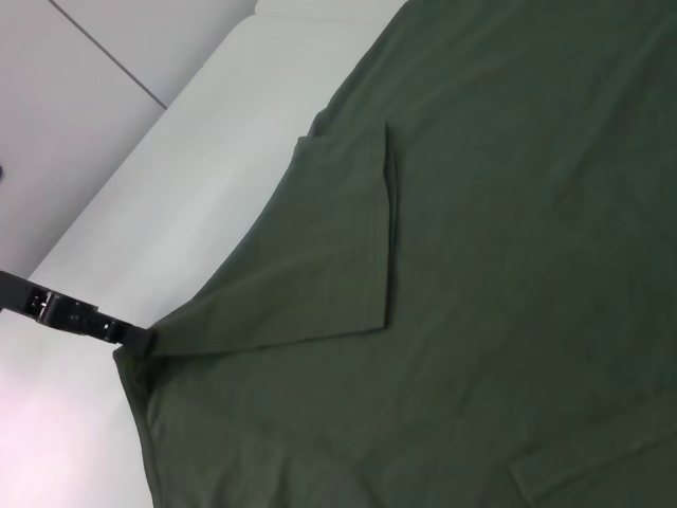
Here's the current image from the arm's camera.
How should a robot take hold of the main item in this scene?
Pinch an edge gently and lift slowly
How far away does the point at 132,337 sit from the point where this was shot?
50 cm
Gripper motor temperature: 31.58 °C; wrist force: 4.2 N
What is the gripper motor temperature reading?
The gripper motor temperature is 31.58 °C.
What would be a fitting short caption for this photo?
Dark green garment on a white surface
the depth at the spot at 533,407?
33 cm
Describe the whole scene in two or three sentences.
A dark green piece of clothing is spread over a white surface, with one part folded over on top of it. A black gripper-like part reaches in from the left and meets the edge of the fabric. A pale panel with a thin dark seam is visible in the upper left.
